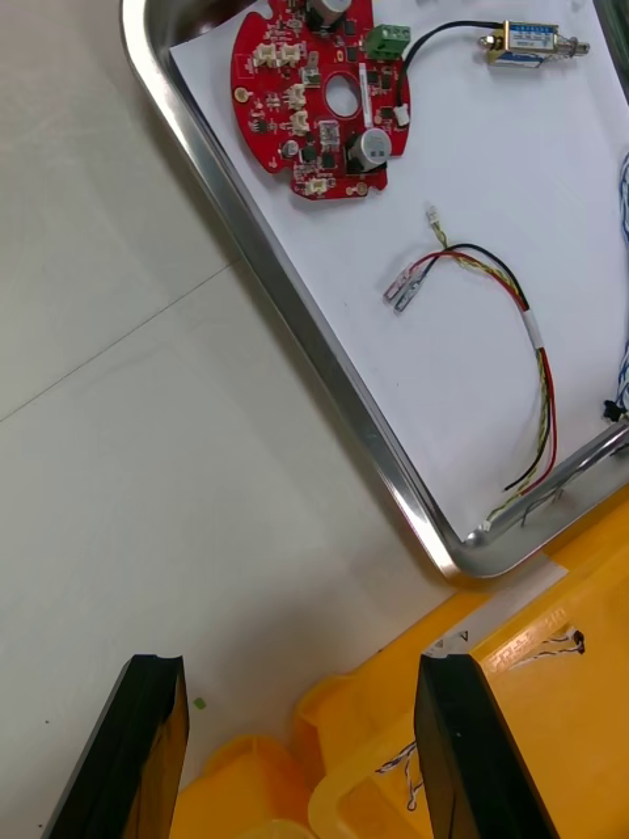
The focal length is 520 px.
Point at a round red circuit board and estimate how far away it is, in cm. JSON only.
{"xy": [281, 80], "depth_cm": 23.0}
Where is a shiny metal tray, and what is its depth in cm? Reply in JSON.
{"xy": [150, 33], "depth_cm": 21.6}
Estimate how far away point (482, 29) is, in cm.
25.8
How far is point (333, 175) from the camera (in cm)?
24.7
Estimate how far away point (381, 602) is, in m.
0.314
